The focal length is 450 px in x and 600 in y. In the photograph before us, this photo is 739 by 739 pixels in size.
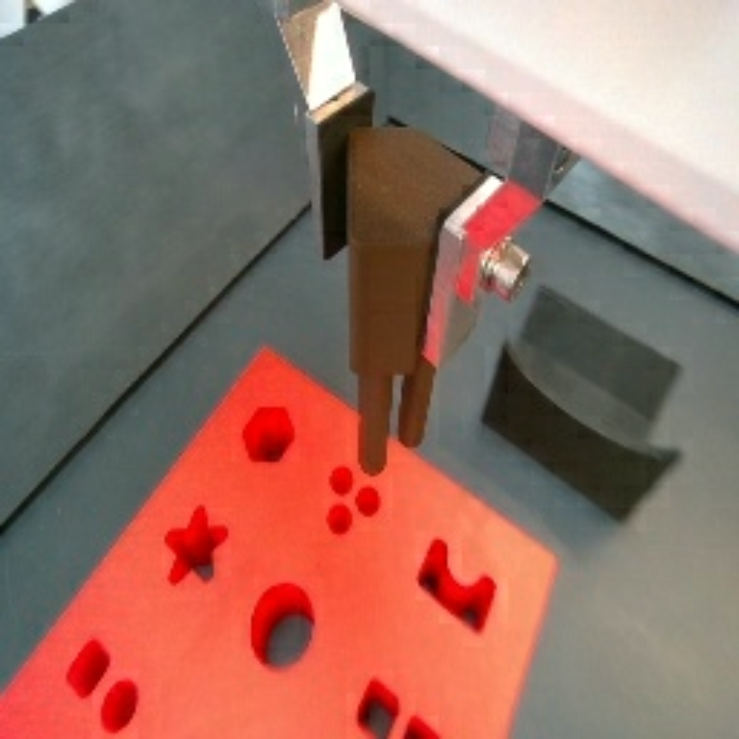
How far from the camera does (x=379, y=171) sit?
135mm

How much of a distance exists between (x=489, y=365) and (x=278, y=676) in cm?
25.8

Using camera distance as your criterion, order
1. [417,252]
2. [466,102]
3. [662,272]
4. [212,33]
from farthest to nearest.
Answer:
[466,102] > [662,272] > [212,33] > [417,252]

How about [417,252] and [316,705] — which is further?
[316,705]

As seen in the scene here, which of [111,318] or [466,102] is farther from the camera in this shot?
[466,102]

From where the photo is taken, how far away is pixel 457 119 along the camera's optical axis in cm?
52.9

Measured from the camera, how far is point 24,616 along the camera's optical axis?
0.300m

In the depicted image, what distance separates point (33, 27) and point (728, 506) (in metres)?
0.593

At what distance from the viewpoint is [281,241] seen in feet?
1.542

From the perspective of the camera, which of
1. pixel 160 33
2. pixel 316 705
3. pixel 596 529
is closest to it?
pixel 316 705

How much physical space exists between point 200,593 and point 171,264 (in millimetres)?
231

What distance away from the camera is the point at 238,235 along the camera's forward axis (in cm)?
43.9

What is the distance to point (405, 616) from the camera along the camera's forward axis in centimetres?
25.4

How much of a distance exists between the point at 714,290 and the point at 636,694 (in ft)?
1.014

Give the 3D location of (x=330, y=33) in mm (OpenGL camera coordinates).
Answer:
(-9, 74, -130)

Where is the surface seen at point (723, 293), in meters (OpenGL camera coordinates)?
(0.346, 0.057, -0.427)

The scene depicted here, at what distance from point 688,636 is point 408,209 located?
0.311m

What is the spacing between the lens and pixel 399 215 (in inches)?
4.95

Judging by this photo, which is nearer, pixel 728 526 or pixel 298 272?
pixel 728 526

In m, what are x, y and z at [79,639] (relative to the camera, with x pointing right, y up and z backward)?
(-0.156, -0.111, -0.247)

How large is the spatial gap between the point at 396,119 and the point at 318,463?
405 millimetres

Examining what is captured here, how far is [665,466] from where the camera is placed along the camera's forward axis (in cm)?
28.0

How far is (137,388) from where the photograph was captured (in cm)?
38.5
